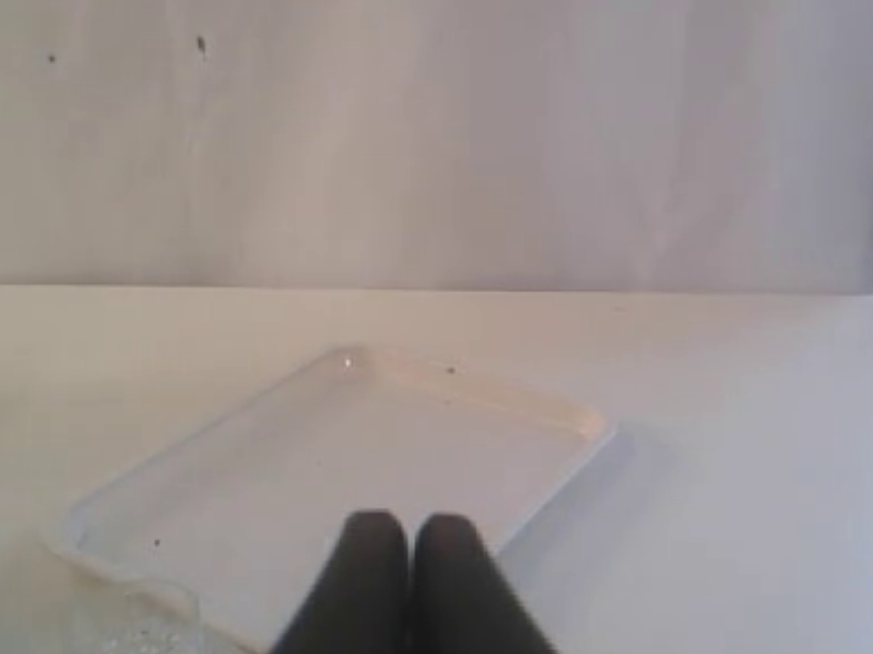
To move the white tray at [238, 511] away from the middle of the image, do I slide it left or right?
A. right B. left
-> B
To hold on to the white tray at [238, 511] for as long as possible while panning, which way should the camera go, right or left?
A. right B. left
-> B
